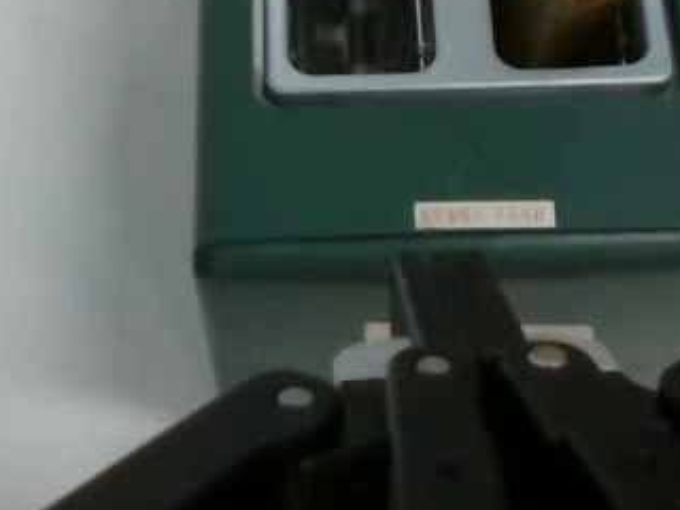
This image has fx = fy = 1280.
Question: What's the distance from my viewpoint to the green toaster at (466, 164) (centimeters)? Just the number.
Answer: 28.4

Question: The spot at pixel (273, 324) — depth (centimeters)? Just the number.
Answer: 30.8

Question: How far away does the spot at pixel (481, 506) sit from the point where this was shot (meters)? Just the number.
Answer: 0.117

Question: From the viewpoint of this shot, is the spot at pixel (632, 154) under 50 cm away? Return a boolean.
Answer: true

